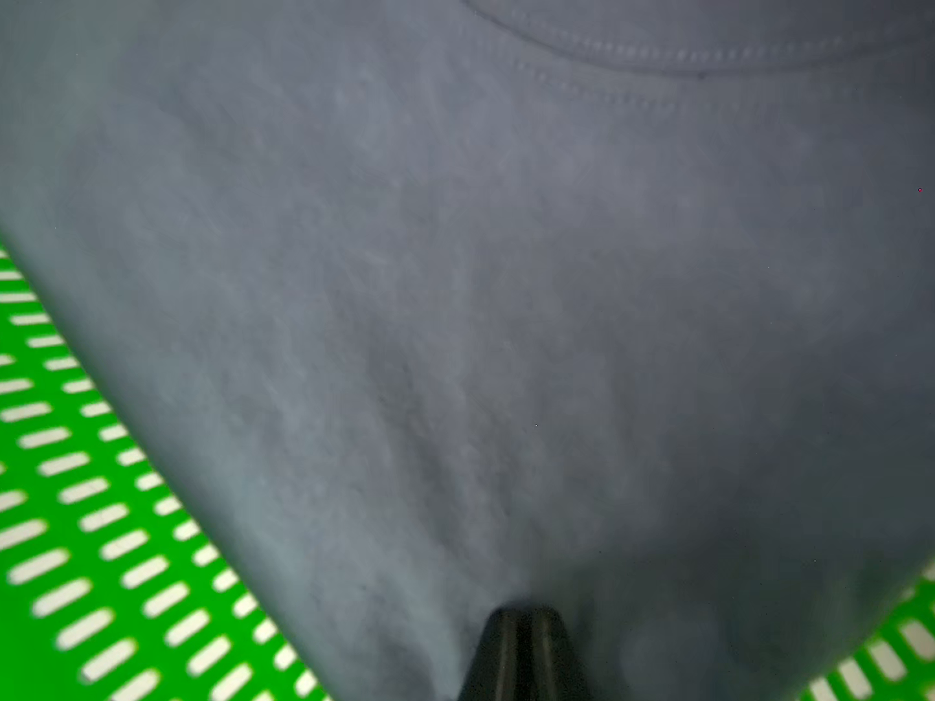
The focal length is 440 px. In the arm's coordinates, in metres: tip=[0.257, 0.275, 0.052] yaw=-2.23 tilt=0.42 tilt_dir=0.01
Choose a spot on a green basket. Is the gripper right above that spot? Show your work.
Green basket: pixel (85, 648)
Where the gripper would land: (517, 634)
Gap right in the picture ≈ -0.082 m
Gap up in the picture ≈ 0.001 m
Picture right, in the arm's axes = (cos(yaw), sin(yaw)) = (cos(-2.23), sin(-2.23)) = (-0.612, -0.790)
Picture up, in the arm's axes = (-sin(yaw), cos(yaw)) = (0.790, -0.612)
Move = gap right × picture right + gap up × picture up = -0.082 × (-0.612, -0.790) + 0.001 × (0.790, -0.612) = (0.051, 0.064) m
New position = tip + move = (0.257, 0.275) + (0.051, 0.064) = (0.308, 0.339) m
Length of the move = √(0.051² + 0.064²) = 0.082 m
Lined up (within 0.02 m)? 0.082 ≥ 0.02, so no
